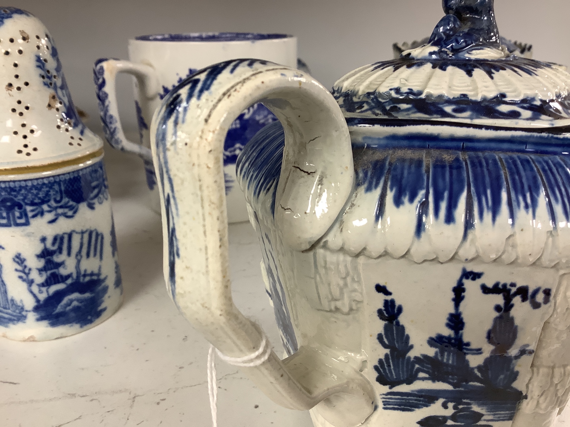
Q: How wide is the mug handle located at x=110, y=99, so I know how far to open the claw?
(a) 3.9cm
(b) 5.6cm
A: a
